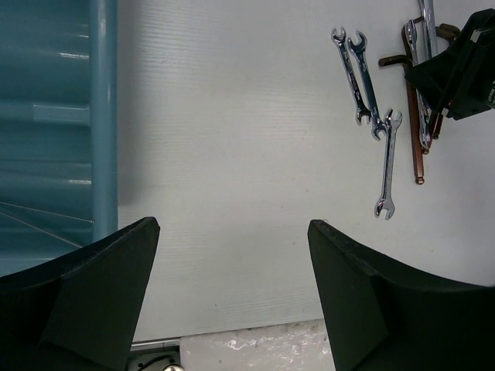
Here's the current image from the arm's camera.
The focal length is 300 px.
(1) How far off is the teal tray at 102,116 from the hand's fingertips?
Solution: It measures 16.1 cm.
